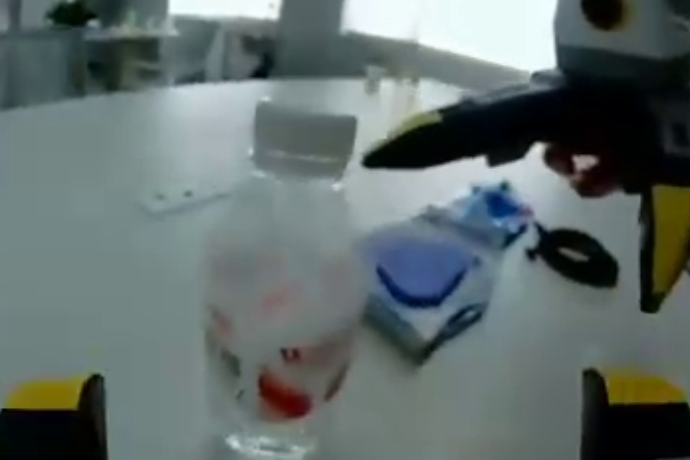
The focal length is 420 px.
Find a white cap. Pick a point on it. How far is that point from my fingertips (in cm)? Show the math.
Where the fingertips would meet: at (324, 363), depth: about 12.4 cm
White cap: at (298, 141), depth: about 11.9 cm
Forward = object depth - fingertip depth = 11.9 - 12.4 = -0.5 cm
Right of the fingertips: about -0.7 cm
Down from the fingertips: about -6.7 cm
Distance = sqrt(forward^2 + right^2 + down^2) = sqrt((-0.5)^2 + (-0.7)^2 + (-6.7)^2) = 6.8 cm
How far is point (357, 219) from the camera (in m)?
0.466
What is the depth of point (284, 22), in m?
3.161
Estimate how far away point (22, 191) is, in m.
0.393
